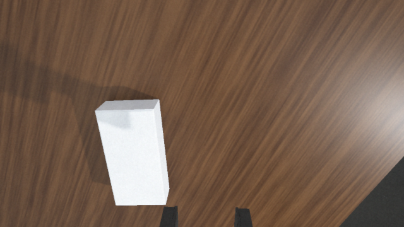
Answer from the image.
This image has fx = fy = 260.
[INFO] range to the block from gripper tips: 3 inches
